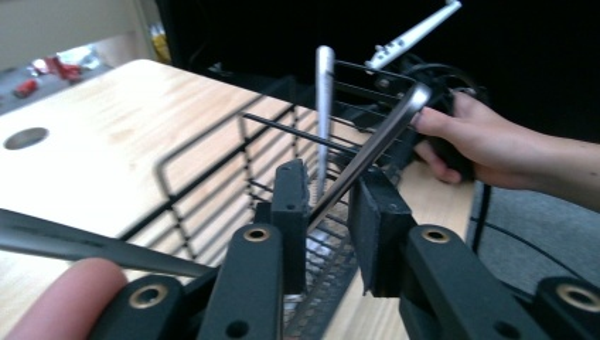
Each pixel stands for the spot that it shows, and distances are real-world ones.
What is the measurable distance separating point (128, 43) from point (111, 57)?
0.304 metres

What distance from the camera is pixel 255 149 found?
15.47 inches

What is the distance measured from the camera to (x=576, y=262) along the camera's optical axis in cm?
102.8

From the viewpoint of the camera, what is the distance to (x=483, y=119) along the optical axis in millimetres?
290

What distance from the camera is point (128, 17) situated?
1.627 meters

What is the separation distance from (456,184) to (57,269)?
0.394 metres

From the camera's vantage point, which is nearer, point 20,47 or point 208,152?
point 208,152

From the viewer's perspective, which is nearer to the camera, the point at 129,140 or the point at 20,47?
the point at 129,140

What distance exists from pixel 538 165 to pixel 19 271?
1.512 feet

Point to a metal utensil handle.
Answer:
[375,142]

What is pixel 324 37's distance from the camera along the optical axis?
44.81 inches

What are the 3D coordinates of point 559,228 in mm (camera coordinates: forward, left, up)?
(1128, -962, -217)

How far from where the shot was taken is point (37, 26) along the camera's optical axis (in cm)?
132.9

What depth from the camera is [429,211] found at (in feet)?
1.024

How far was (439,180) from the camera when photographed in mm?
345

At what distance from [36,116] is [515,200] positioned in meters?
1.493

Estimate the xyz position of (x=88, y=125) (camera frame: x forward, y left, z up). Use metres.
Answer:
(0.419, 0.291, 0.062)

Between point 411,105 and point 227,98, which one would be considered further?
point 227,98
